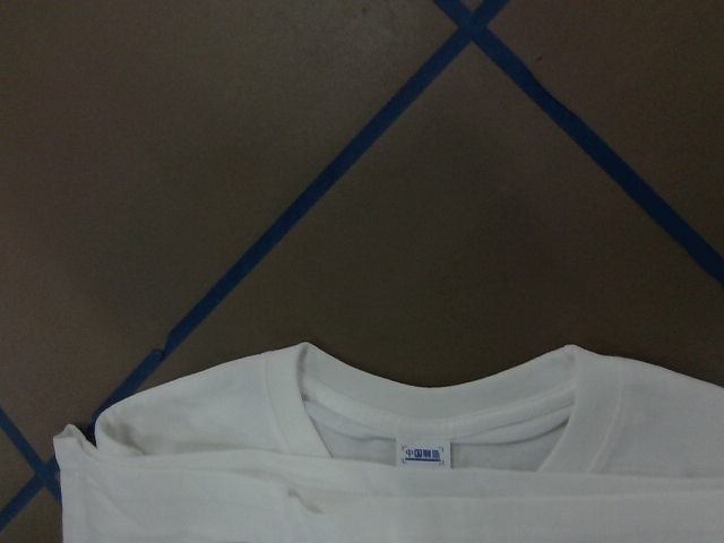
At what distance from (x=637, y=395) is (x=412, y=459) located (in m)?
0.123

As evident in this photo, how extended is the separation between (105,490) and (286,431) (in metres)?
0.137

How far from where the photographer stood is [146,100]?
32.5 centimetres

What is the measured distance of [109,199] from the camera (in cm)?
33.4

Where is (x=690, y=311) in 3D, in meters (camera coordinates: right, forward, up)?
(0.164, 0.261, -0.021)

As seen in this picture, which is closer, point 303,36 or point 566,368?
point 566,368

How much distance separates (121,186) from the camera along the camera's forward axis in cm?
33.1

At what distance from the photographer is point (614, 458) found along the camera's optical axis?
0.883ft

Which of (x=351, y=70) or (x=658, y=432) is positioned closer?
(x=658, y=432)

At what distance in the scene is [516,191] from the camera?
0.278 m

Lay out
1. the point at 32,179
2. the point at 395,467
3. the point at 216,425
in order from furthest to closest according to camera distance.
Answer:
the point at 32,179
the point at 216,425
the point at 395,467

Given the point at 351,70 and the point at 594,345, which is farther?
the point at 351,70

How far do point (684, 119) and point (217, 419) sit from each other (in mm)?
304

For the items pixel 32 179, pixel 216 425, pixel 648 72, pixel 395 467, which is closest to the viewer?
pixel 648 72

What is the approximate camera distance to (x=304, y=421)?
0.304 meters

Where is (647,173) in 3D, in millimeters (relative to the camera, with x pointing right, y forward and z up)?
(143, 263, 49)

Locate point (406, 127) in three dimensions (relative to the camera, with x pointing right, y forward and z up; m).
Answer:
(0.024, 0.290, 0.079)

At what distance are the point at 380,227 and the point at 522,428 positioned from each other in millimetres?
132

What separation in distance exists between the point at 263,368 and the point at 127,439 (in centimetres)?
10.9

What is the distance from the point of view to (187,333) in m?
0.324

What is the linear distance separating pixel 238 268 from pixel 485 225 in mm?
147

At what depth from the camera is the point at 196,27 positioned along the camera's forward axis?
12.45 inches

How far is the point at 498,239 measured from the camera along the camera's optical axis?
0.921 ft
